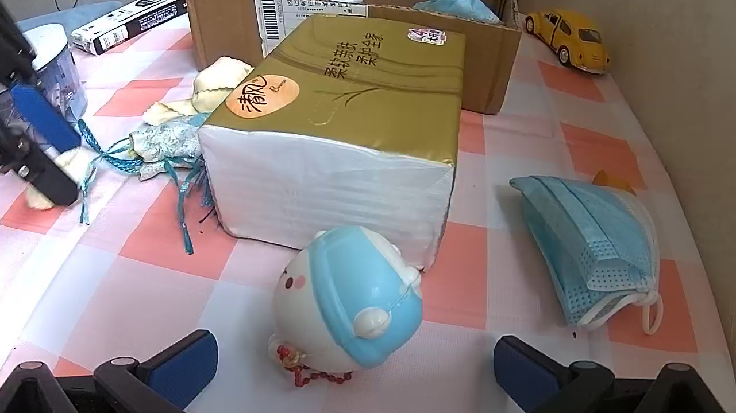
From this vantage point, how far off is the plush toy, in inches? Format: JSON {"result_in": 4.3}
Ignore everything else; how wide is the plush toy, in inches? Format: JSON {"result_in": 1.5}
